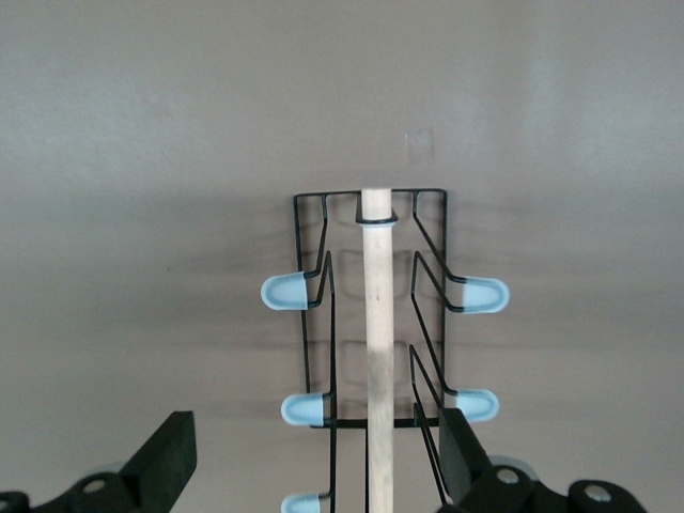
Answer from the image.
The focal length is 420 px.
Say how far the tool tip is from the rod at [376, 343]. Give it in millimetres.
52
